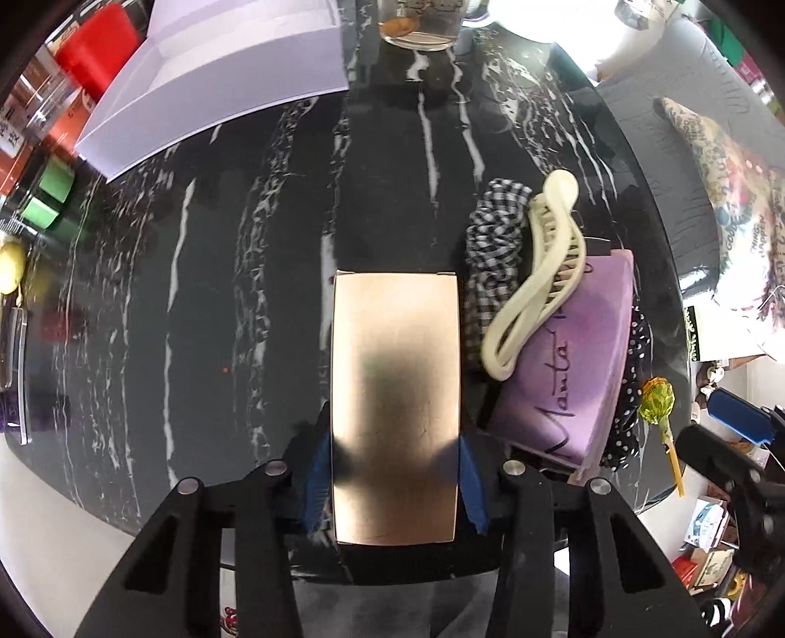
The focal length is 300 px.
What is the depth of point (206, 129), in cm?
15.7
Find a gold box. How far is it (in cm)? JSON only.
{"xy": [396, 331], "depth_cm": 10.2}
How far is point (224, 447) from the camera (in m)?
0.129
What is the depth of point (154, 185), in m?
0.148
